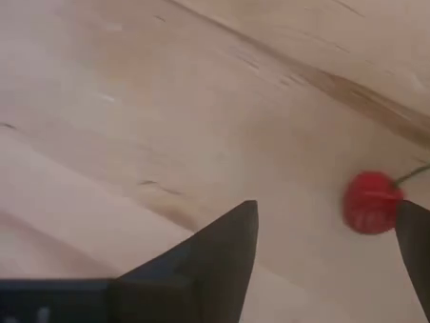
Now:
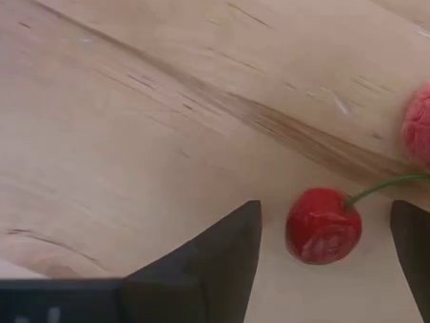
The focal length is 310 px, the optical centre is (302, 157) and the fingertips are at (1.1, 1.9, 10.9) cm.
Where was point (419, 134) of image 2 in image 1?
out of view
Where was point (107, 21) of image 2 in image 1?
[225, 12]
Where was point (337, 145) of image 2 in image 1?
[410, 115]
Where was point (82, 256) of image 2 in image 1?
[194, 204]
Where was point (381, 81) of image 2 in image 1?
out of view
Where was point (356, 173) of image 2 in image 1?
[425, 140]
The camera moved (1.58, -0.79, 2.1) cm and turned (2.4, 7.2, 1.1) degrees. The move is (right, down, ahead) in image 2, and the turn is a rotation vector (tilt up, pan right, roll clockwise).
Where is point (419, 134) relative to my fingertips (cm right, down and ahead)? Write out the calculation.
Match in image 1: out of view, so can't triangulate
Depth by eye: about 9.6 cm
Right of the camera = (x - centre x) * depth / focal length = (419 - 302) * 9.6 / 310 = 3.6 cm
Down from the camera = (y - centre y) * depth / focal length = (134 - 157) * 9.6 / 310 = -0.7 cm
From the fingertips = (right, down, depth) - fingertips = (3.6, -0.7, 9.6) - (1.1, 1.9, 10.9) = (2.5, -2.6, -1.3) cm
Would closing now pinch that exact spot? no
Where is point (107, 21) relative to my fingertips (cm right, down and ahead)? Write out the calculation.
Match in image 1: (225, 12)
Lens distortion: small
Corrected for the turn = (225, 12) rotated by (-2.4, -7.2, -1.1) degrees = (181, 24)
Shift in x = 181 - 107 = 74 px
Pixels from centre = 181 - 302 = -121 px
Depth = (focal length * move right - pixels from centre * move ahead) / shift = (310 * 1.58 - (-121) * 2.1) / 74 = (489.8 - (-254.1)) / 74 = 743.9 / 74 = 10.1 cm
Right of the camera = (x - centre x) * depth / focal length = (107 - 302) * 10.1 / 310 = -6.4 cm
Down from the camera = (y - centre y) * depth / focal length = (21 - 157) * 10.1 / 310 = -4.4 cm
From the fingertips = (right, down, depth) - fingertips = (-6.4, -4.4, 10.1) - (1.1, 1.9, 10.9) = (-7.5, -6.3, -0.8) cm
Would closing now pinch that exact spot? no
